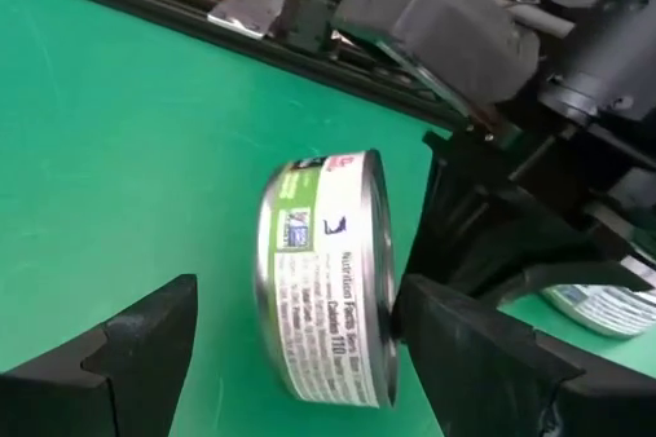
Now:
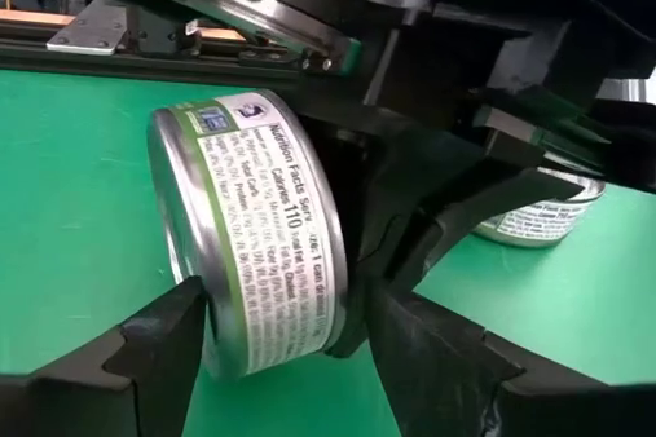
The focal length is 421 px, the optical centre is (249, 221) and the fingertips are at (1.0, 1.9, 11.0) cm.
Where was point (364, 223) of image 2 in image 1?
[463, 260]
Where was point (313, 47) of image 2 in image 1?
[480, 119]
